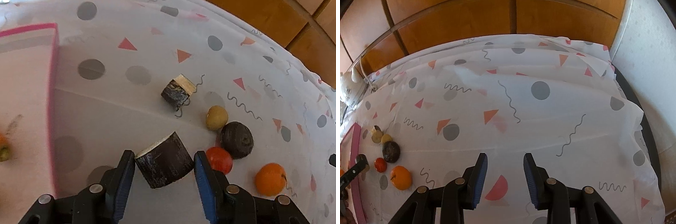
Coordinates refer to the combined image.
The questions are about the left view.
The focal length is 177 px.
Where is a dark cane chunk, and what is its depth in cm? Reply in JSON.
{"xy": [163, 164], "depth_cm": 10.2}
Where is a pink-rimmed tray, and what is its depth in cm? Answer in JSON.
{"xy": [49, 92], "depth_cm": 11.8}
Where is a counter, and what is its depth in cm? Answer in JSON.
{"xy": [222, 69], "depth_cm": 26.2}
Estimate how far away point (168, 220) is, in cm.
12.2
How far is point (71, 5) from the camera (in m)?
0.201
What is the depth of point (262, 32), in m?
0.382
